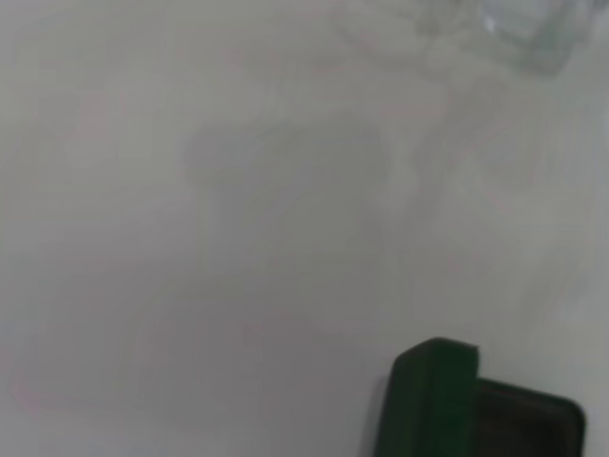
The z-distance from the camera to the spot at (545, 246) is 12.2 inches.
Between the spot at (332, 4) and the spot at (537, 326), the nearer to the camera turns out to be the spot at (537, 326).
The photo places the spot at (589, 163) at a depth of 12.7 inches.
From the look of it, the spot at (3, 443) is 12.3 inches from the camera.
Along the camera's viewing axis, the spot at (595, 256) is 12.0 inches out.
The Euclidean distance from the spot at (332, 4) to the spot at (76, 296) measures 8.6 inches.
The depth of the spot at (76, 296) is 13.2 inches.
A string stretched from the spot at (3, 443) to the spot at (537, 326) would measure 10.1 inches.
